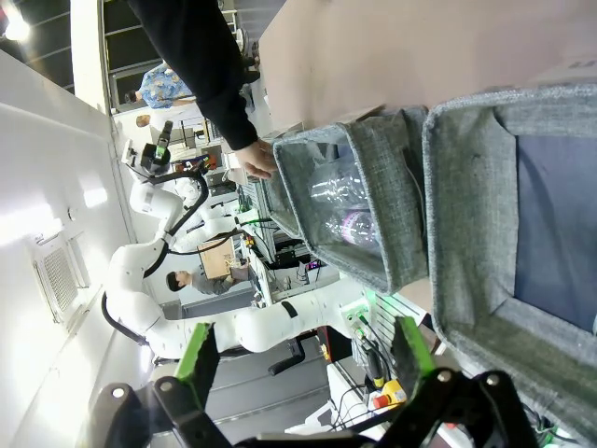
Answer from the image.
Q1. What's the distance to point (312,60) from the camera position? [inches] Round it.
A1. Close to 24 in.

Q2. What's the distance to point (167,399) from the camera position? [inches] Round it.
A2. Close to 3 in.

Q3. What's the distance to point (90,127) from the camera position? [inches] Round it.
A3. Close to 168 in.

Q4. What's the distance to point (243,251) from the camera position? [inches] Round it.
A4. Close to 115 in.

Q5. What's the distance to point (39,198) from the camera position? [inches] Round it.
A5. Close to 96 in.

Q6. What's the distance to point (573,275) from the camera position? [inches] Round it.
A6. Close to 9 in.

